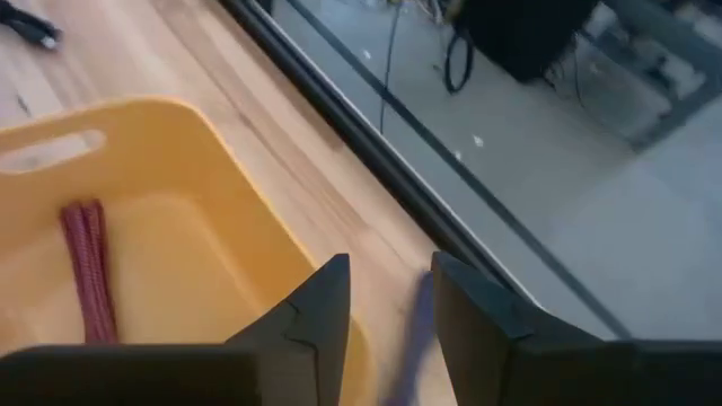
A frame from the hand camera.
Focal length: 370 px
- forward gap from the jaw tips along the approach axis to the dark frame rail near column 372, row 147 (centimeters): 22.9
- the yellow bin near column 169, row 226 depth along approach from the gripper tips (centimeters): 12.9
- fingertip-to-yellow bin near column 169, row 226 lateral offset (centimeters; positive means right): -13.9
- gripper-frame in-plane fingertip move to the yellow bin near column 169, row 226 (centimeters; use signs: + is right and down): [-13.9, 4.4]
